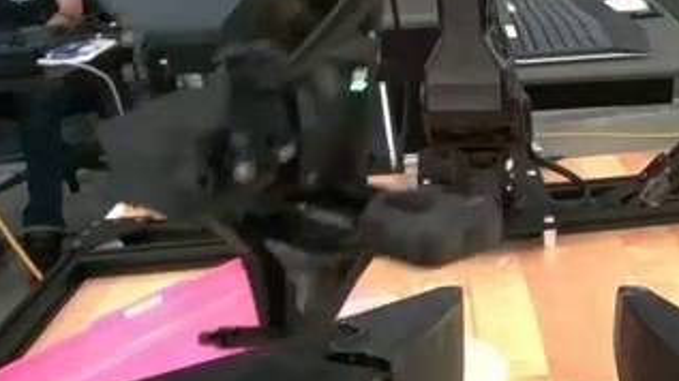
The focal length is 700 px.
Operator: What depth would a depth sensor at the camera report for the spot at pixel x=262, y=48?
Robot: I'd estimate 0.239 m.
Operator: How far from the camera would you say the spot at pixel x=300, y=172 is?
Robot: Depth: 0.277 m.
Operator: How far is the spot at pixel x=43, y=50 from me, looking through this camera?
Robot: It's 1.853 m away.
